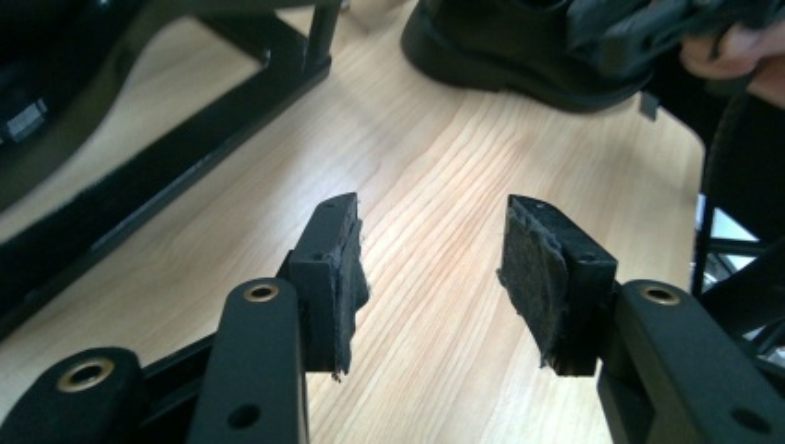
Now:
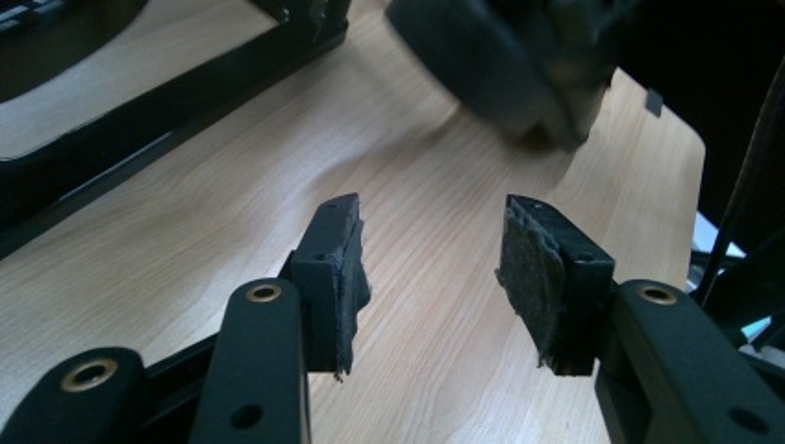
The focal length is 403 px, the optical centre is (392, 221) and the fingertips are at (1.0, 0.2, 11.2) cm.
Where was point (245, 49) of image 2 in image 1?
[229, 97]
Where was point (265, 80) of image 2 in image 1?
[251, 128]
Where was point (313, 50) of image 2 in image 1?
[298, 90]
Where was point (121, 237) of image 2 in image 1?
[114, 309]
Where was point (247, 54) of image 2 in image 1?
[231, 102]
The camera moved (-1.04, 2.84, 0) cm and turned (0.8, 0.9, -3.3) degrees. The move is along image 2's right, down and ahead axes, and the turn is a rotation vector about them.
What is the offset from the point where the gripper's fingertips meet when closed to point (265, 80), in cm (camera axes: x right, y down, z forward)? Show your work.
Match in image 1: (251, 128)
Lens distortion: small
Corrected for the turn = (251, 128) rotated by (-0.8, -0.9, 3.3) degrees = (250, 125)
Disparity in y = 125 - 80 = 45 px
Pixels from centre = 125 - 221 = -96 px
Depth = (focal length · move down - pixels from centre · move ahead) / disparity = (403 · 2.84 - (-96) · 0) / 45 = (1144.52 - 0) / 45 = 1144.52 / 45 = 25.4 cm
Right of the camera = (x - centre x) · depth / focal length = (265 - 392) · 25.4 / 403 = -8.0 cm
Down from the camera = (y - centre y) · depth / focal length = (80 - 221) · 25.4 / 403 = -8.9 cm
From the fingertips = (right, down, depth) - fingertips = (-8.0, -8.9, 25.4) - (1.0, 0.2, 11.2) = (-9.0, -9.1, 14.2) cm
Between the fingers? no
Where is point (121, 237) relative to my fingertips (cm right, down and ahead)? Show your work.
Match in image 1: (114, 309)
Lens distortion: small
Corrected for the turn = (114, 309) rotated by (-0.8, -0.9, 3.3) degrees = (99, 299)
Disparity in y = 299 - 237 = 62 px
Pixels from centre = 299 - 221 = 78 px
Depth = (focal length · move down - pixels from centre · move ahead) / disparity = (403 · 2.84 - 78 · 0) / 62 = (1144.52 - 0) / 62 = 1144.52 / 62 = 18.5 cm
Right of the camera = (x - centre x) · depth / focal length = (121 - 392) · 18.5 / 403 = -12.4 cm
Down from the camera = (y - centre y) · depth / focal length = (237 - 221) · 18.5 / 403 = 0.7 cm
From the fingertips = (right, down, depth) - fingertips = (-12.4, 0.7, 18.5) - (1.0, 0.2, 11.2) = (-13.4, 0.5, 7.3) cm
Between the fingers? no
